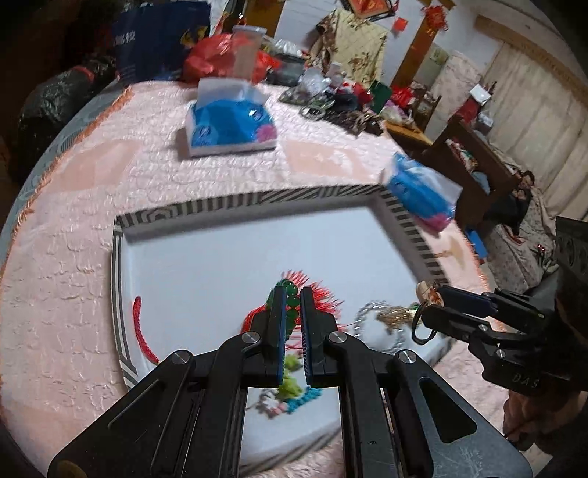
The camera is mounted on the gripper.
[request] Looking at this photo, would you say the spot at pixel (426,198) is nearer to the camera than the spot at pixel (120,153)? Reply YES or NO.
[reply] NO.
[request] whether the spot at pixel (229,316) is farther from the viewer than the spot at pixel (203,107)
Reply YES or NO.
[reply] NO.
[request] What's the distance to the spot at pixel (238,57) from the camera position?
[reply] 37.4 cm.
